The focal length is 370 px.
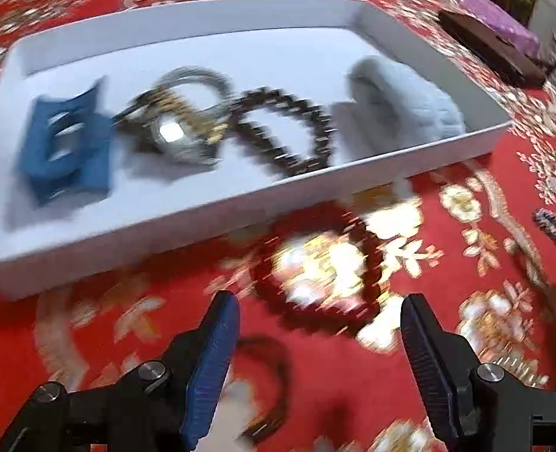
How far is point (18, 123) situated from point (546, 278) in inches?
14.24

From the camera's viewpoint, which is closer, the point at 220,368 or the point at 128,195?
the point at 220,368

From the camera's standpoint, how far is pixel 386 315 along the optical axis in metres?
0.161

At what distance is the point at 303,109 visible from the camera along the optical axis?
22.7 centimetres

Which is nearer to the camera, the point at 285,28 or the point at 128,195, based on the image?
the point at 128,195

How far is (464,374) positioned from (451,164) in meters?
0.190

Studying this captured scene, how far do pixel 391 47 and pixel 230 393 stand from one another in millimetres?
324

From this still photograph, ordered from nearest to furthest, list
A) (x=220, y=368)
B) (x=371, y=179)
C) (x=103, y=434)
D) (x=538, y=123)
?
(x=103, y=434)
(x=220, y=368)
(x=371, y=179)
(x=538, y=123)

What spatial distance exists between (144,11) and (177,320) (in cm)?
24.3

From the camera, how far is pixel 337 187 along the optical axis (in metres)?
0.184

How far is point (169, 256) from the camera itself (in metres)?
0.165

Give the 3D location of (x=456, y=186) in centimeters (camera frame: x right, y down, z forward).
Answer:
(11.7, -2.6, 22.0)

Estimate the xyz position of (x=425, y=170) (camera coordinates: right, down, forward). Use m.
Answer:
(0.093, -0.035, 0.219)

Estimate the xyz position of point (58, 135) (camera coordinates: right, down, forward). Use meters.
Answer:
(-0.134, -0.052, 0.190)

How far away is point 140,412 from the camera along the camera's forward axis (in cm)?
6.7

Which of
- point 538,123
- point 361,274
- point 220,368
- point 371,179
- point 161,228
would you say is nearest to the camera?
point 220,368

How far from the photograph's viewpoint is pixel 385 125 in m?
0.210

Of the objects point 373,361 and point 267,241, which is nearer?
point 373,361

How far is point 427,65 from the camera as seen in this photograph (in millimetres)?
285

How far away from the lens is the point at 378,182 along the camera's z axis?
20.3 centimetres

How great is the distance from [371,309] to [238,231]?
0.073 metres

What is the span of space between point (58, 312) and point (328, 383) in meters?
0.120

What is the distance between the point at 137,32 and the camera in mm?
258
